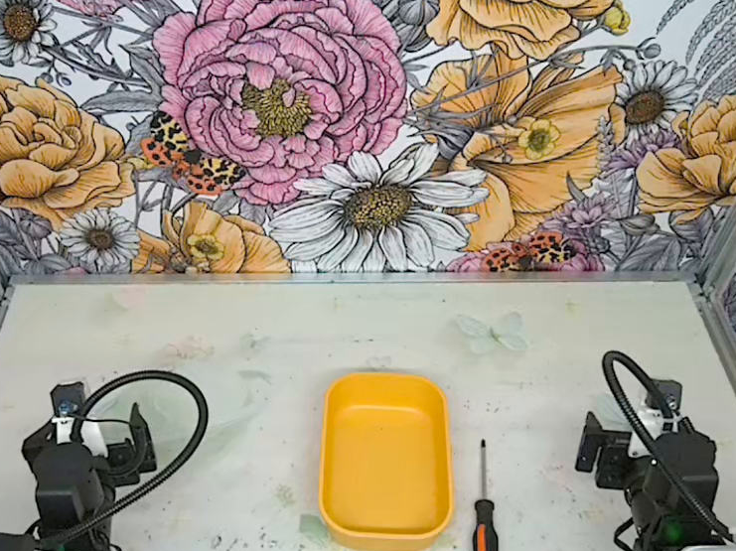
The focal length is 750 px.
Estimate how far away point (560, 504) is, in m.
0.982
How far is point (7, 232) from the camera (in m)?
1.206
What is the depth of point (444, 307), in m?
1.223
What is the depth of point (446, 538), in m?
0.938
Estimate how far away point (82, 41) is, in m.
0.966
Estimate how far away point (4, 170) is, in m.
1.117
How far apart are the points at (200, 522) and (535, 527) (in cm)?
42.8
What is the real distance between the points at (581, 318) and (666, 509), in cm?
50.9
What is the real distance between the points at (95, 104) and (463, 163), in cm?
52.9
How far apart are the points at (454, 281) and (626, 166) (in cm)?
31.8
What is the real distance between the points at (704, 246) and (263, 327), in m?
0.739
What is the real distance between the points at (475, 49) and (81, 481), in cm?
71.8
